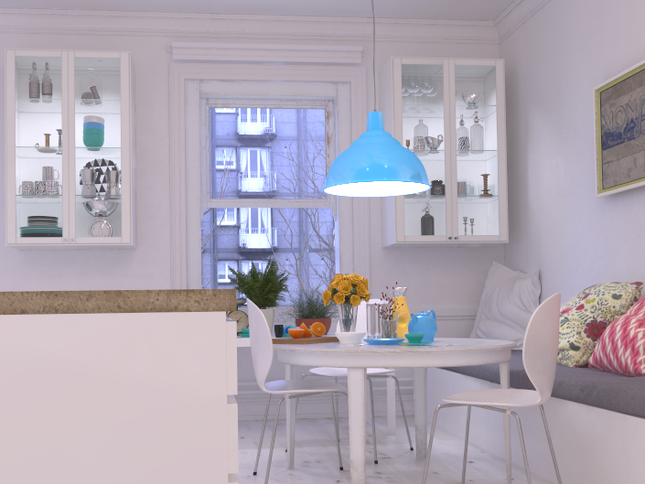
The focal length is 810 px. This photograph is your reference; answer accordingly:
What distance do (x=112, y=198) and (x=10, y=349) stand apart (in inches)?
156

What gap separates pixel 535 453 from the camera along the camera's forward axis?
3.82 m

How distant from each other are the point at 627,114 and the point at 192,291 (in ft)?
11.2

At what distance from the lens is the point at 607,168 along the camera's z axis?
457cm

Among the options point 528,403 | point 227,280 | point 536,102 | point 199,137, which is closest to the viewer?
point 528,403

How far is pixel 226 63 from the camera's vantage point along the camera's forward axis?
19.6ft

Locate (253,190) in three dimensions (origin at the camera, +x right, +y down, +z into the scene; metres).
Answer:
(-0.52, -0.38, 6.09)

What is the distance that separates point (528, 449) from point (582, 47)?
2.50 meters

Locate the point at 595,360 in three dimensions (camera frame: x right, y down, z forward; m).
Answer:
(1.26, 0.55, 3.79)

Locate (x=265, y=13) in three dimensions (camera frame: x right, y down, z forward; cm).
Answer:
(-41, -165, 595)

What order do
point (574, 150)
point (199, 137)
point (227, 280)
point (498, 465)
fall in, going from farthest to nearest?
point (227, 280), point (199, 137), point (574, 150), point (498, 465)

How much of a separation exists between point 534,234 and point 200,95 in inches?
102

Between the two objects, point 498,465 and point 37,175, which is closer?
point 498,465

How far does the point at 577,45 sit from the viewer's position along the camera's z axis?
507 cm

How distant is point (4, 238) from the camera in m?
5.63

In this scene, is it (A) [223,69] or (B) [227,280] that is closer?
(A) [223,69]

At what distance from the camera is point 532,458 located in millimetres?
3863

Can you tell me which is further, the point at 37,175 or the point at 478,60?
the point at 478,60

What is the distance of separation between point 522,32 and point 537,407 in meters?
3.10

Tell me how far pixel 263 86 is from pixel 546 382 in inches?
146

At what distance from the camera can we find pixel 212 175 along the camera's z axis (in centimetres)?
605

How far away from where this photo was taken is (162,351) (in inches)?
62.3

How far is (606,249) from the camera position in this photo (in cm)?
470
